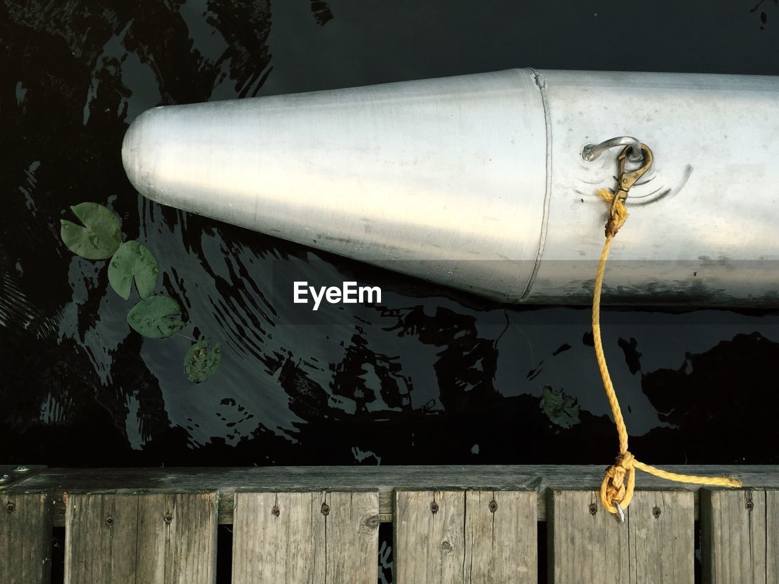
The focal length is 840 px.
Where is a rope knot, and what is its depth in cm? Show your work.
Location: (618, 483)
Edge pixels: (610, 511), (628, 451)
Apparent span = sqrt((628 - 610)^2 + (511 - 451)^2) = 63 px
Actual span ≈ 6.5 cm
Distance = focal length * actual span / apparent span = 840 * 6.5 / 63 = 86.7 cm
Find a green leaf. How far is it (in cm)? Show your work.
Location: (92, 231)
Edge pixels: (60, 221), (121, 241)
Apparent span = sqrt((121 - 60)^2 + (241 - 221)^2) = 64 px
Actual span ≈ 8.2 cm
Distance = focal length * actual span / apparent span = 840 * 8.2 / 64 = 107.6 cm
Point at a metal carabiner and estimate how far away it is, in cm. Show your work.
Location: (629, 175)
Edge pixels: (610, 213), (645, 144)
Apparent span = sqrt((645 - 610)^2 + (213 - 144)^2) = 77 px
Actual span ≈ 8.3 cm
Distance = focal length * actual span / apparent span = 840 * 8.3 / 77 = 90.5 cm
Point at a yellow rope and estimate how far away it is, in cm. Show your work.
Location: (625, 457)
Edge pixels: (601, 188), (629, 504)
Apparent span = sqrt((629 - 601)^2 + (504 - 188)^2) = 317 px
Actual span ≈ 32.8 cm
Distance = focal length * actual span / apparent span = 840 * 32.8 / 317 = 86.9 cm
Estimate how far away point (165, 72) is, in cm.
108.9
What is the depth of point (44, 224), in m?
1.08
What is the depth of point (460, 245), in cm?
95.0
